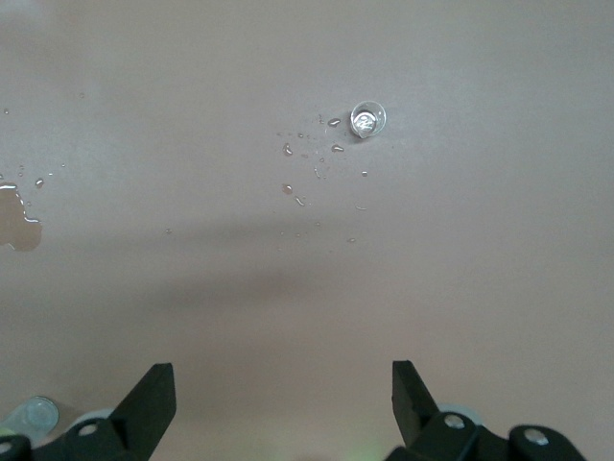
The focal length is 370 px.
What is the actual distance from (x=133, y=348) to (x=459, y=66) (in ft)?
2.400

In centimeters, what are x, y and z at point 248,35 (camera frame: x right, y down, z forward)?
(-9.4, -30.7, 57.5)

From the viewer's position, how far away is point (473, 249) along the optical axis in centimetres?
61.9

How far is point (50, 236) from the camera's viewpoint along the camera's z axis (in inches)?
25.36

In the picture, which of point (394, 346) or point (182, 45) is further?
point (394, 346)

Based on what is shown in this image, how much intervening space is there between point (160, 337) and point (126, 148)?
13.24 inches

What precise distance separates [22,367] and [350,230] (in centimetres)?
66.2

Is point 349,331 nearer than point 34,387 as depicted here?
Yes

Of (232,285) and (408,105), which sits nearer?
(408,105)

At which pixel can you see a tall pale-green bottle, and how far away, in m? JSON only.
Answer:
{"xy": [34, 415], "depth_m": 0.689}

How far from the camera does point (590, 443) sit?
0.673 metres

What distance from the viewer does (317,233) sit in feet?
2.053

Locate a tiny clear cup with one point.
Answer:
(366,120)

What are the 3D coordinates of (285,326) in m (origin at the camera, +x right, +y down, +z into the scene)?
(-0.042, 0.166, 0.656)

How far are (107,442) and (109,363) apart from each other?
0.688 meters

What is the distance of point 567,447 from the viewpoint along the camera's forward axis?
0.296 feet

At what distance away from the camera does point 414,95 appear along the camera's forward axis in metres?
0.581

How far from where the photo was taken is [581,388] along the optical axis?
65.4 centimetres

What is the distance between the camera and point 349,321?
2.132ft
